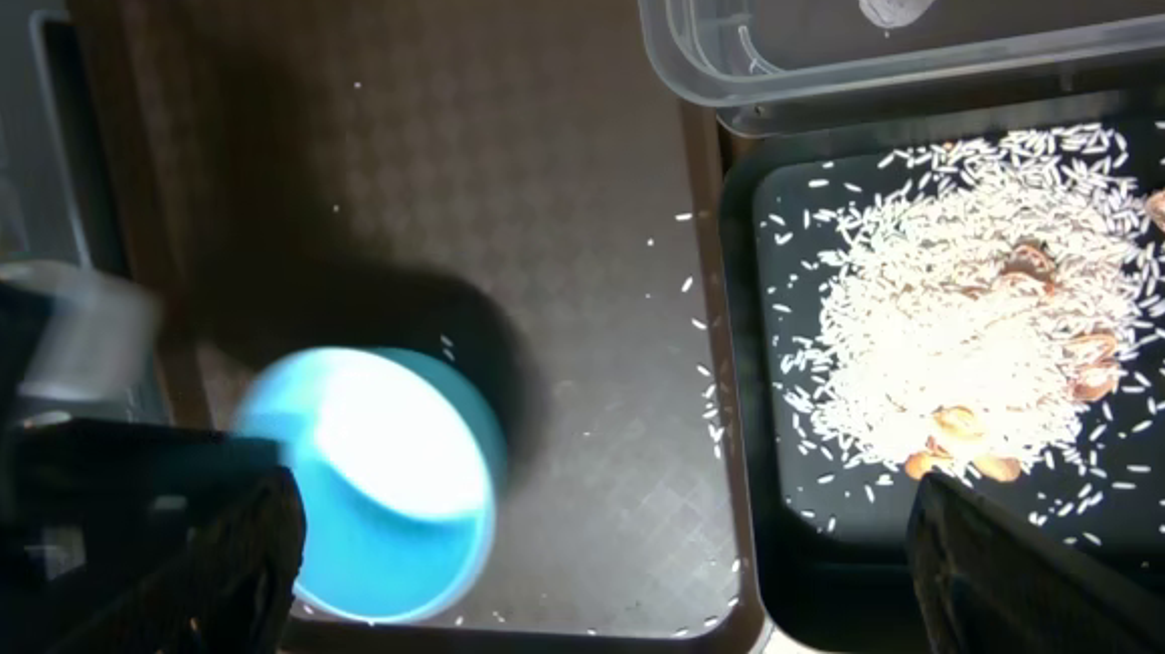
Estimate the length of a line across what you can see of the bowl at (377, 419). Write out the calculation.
True size ≈ 12.2 cm
Edge pixels: (336, 348), (435, 612)
Size in pixels = √((435 - 336)² + (612 - 348)²) = 282 px
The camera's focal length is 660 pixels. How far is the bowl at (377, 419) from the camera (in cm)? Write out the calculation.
Depth = focal length × true size / size in pixels = 660 × 12.2 / 282 = 28.6 cm
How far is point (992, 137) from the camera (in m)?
0.227
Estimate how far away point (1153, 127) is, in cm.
21.4
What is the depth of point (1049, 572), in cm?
6.9
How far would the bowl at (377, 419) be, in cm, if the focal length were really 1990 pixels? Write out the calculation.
Depth = focal length × true size / size in pixels = 1990 × 12.2 / 282 = 86.1 cm
